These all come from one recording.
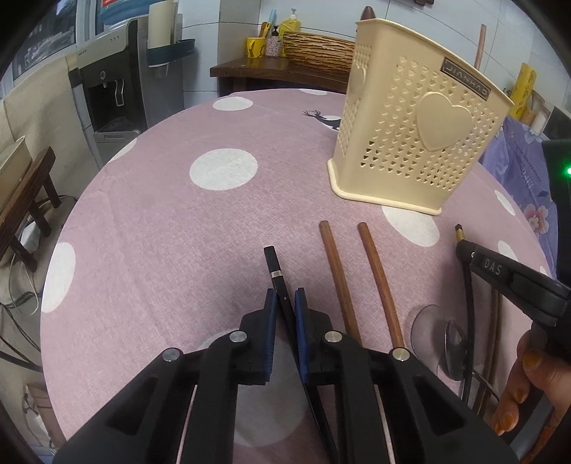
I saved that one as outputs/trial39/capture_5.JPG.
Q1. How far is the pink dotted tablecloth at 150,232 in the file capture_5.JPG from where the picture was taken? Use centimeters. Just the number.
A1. 14.6

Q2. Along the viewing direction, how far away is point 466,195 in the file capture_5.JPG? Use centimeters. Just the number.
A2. 23.9

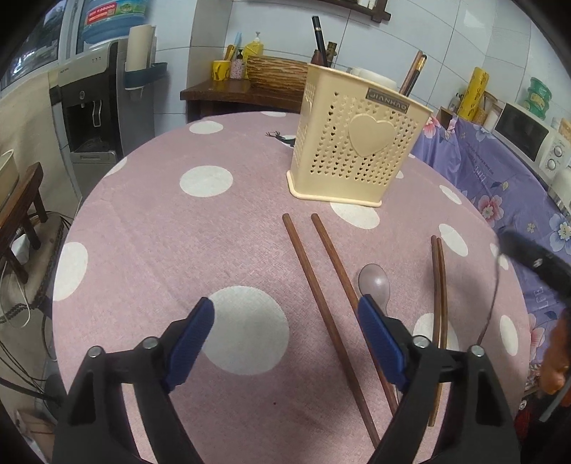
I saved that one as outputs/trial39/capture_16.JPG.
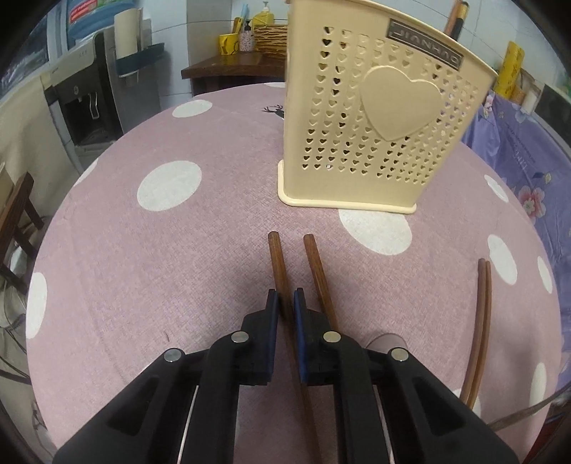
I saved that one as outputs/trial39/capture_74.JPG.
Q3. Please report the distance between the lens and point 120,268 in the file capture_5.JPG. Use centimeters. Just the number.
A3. 12.5

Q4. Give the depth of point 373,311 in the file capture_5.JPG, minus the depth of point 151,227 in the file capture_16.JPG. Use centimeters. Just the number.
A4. -5.8

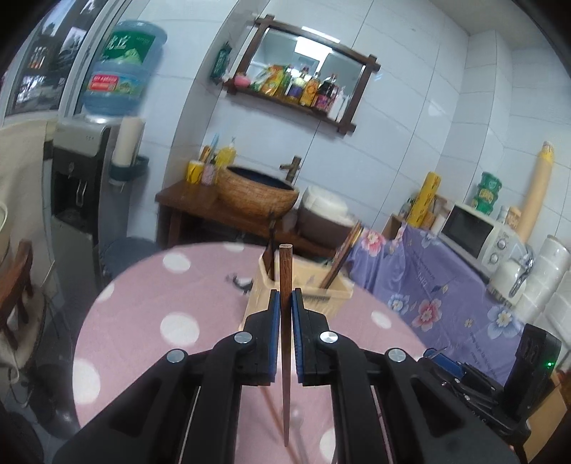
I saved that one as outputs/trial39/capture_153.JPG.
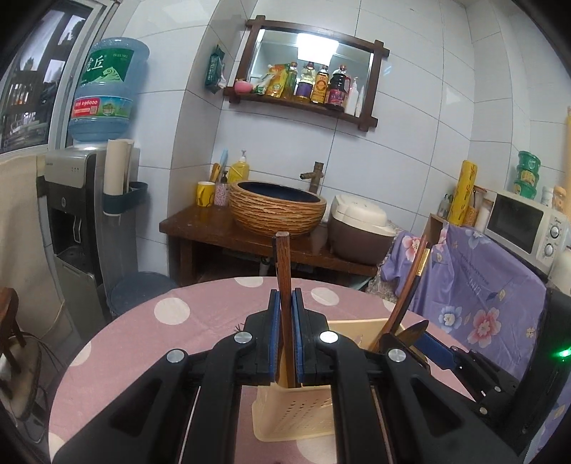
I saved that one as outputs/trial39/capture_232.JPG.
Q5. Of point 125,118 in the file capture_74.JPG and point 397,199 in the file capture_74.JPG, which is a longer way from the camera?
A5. point 125,118 in the file capture_74.JPG

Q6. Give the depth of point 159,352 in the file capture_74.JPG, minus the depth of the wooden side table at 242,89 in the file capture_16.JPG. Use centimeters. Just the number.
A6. -56.6

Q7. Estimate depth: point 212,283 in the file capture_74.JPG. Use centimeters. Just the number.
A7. 13.1

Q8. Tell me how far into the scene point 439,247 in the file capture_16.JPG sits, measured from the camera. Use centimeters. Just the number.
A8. 24.7

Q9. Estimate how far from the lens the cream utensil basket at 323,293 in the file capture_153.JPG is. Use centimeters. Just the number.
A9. 29.5

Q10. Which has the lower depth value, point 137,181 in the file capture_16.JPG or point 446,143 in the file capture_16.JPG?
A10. point 137,181 in the file capture_16.JPG

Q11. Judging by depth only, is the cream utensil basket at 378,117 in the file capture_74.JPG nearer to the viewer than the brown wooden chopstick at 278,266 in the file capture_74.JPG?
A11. Yes.

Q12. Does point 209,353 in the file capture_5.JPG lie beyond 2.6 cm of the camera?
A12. Yes.

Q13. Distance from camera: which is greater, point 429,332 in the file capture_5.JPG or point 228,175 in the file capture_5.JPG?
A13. point 228,175 in the file capture_5.JPG

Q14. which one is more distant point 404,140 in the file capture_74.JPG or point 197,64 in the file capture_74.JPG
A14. point 197,64 in the file capture_74.JPG

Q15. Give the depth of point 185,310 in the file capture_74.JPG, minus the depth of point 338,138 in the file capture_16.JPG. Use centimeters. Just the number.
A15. -8.3

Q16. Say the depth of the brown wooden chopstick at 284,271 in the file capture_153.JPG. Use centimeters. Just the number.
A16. 11.4

